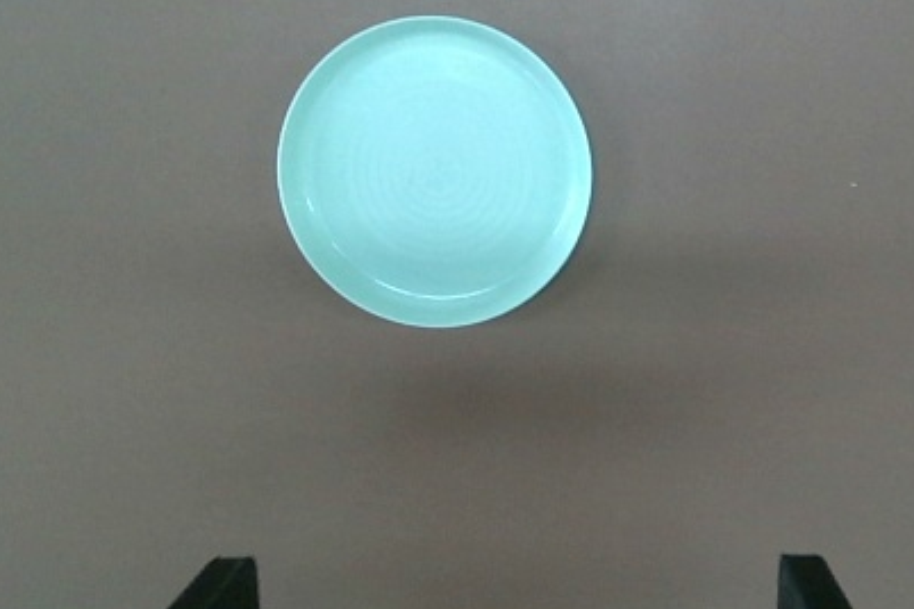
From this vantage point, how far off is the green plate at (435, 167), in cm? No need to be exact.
53 centimeters
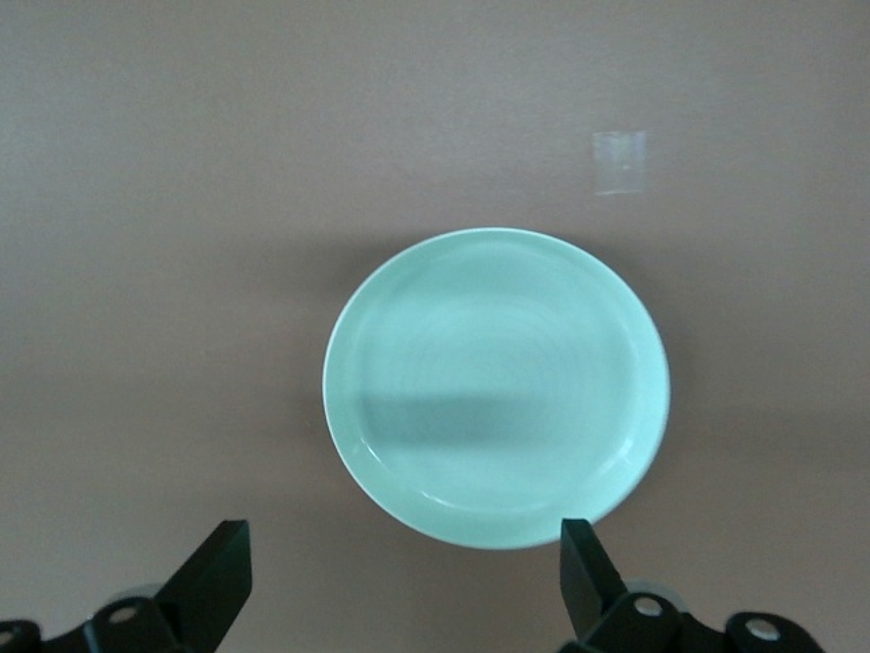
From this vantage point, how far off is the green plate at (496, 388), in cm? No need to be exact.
30 centimeters
